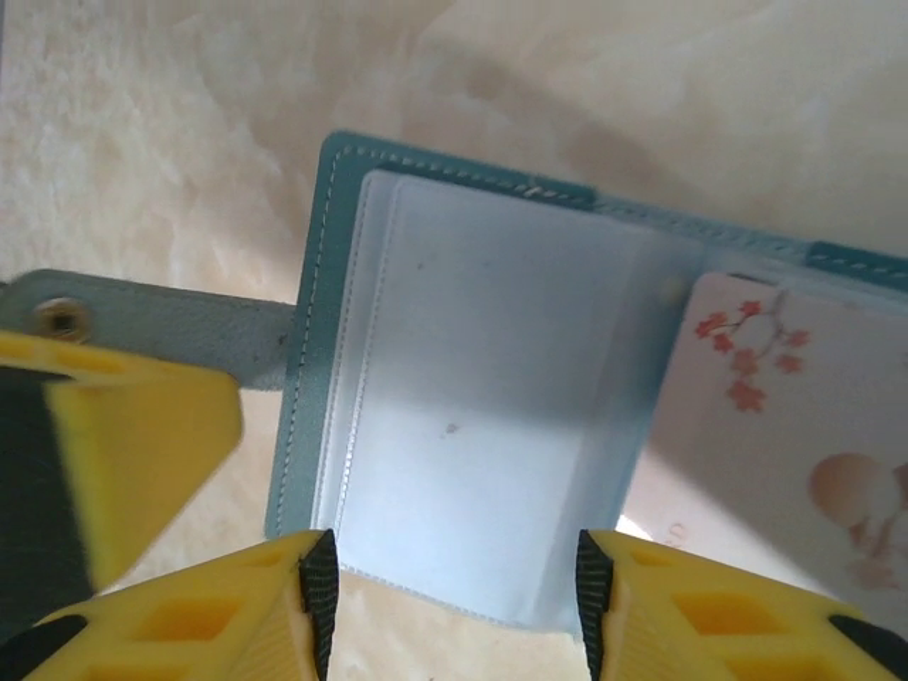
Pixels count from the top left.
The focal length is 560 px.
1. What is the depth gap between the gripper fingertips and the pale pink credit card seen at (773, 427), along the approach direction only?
1.4 cm.
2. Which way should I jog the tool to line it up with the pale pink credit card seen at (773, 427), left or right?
Right.
